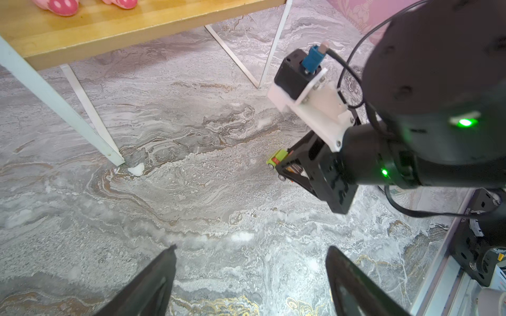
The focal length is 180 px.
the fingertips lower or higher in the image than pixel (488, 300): Higher
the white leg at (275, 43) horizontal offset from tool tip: Right 1.6 in
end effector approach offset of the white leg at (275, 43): 10.9 in
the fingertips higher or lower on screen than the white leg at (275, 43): Lower
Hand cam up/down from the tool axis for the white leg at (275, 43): Up
